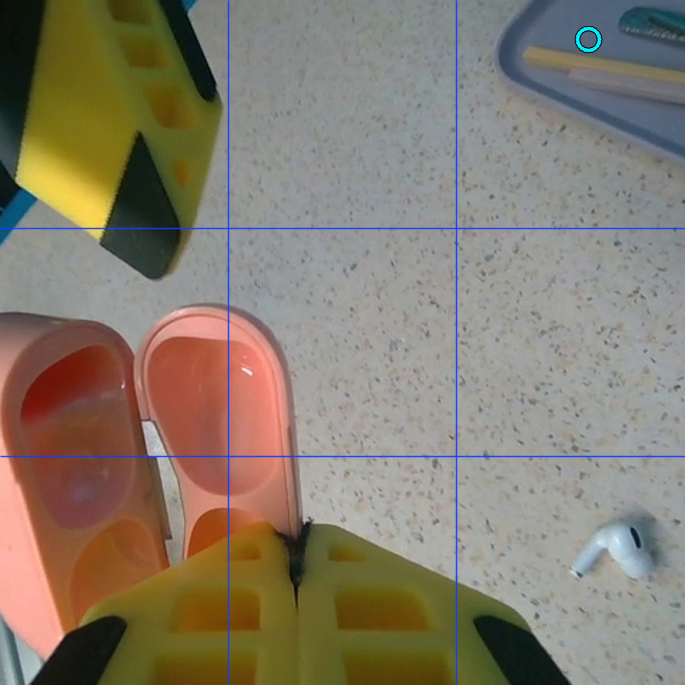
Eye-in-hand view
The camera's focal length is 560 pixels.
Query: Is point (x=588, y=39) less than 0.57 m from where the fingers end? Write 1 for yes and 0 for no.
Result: 1
